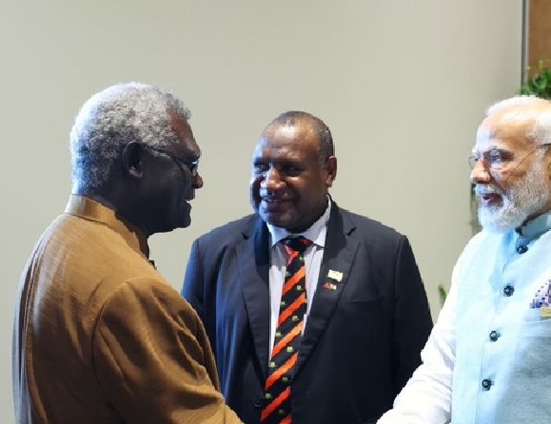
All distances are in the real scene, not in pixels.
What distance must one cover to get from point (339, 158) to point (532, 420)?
3247 mm

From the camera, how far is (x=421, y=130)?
6.29 m

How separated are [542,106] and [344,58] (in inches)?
121

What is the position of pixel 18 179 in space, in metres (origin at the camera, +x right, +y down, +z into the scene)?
(-0.99, -0.13, 3.88)

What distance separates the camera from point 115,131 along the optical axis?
212cm

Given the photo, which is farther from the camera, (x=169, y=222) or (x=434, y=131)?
(x=434, y=131)

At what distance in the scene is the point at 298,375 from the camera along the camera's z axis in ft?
9.66

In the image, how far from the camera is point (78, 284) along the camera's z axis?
1988 mm

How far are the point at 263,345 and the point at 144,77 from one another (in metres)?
1.73

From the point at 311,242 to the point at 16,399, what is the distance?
4.05ft

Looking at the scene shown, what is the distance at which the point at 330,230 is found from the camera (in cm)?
315

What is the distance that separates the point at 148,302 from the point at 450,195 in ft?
16.2

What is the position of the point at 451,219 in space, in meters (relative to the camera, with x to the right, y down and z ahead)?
(1.18, 0.05, 6.71)

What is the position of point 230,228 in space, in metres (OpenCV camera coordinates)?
(-0.14, 0.05, 3.23)

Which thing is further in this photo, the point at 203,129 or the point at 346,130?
the point at 346,130

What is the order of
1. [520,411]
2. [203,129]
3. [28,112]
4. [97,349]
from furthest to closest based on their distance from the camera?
1. [203,129]
2. [28,112]
3. [520,411]
4. [97,349]

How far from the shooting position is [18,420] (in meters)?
2.08

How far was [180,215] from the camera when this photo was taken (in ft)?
7.27

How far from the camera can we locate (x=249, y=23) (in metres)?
4.83

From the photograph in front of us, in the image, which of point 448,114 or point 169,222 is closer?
point 169,222

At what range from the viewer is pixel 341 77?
18.0ft

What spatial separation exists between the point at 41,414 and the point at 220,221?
2.75m

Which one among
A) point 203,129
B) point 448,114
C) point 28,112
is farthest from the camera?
point 448,114
